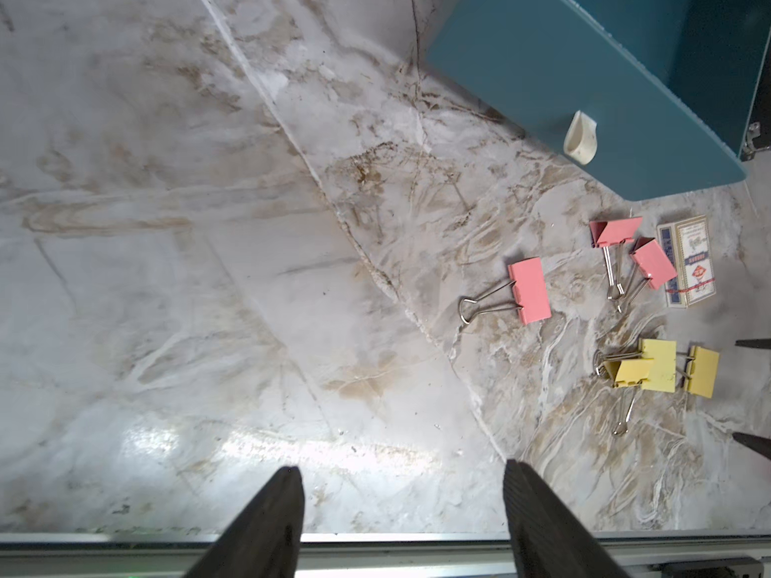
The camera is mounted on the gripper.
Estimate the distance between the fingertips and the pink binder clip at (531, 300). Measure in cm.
22.5 cm.

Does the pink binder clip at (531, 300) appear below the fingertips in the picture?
No.

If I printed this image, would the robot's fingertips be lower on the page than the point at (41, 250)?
Yes.

